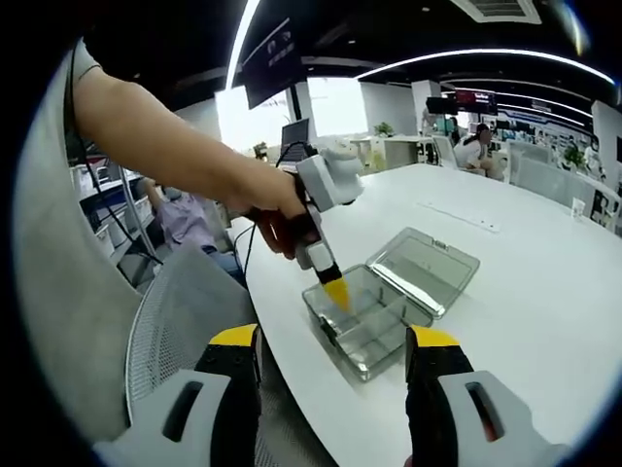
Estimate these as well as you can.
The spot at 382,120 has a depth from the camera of 4566 mm.
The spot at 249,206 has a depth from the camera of 213 mm.
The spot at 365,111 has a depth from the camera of 4348 mm.
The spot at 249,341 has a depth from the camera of 86 mm.
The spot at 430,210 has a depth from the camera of 589 mm.
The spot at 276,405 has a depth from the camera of 191 mm.
